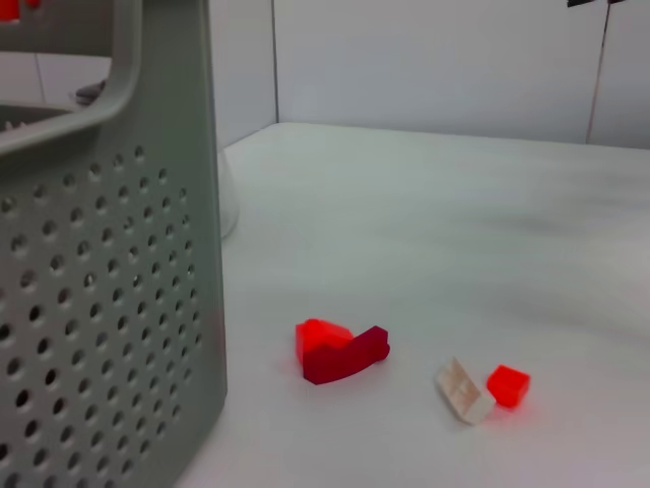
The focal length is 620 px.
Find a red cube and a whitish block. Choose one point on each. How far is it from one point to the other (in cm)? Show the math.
Red cube: pixel (508, 384), depth ≈ 29.4 cm
Whitish block: pixel (464, 388), depth ≈ 29.3 cm
Gap across the image ≈ 2.1 cm
Depth gap = 29.4 - 29.3 = 0.1 cm
Total distance = √(gap across the image² + depth gap²) = √(2.1² + 0.1²) = 2.1 cm
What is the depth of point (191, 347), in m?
0.242
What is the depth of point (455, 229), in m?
0.495
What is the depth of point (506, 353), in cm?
33.8
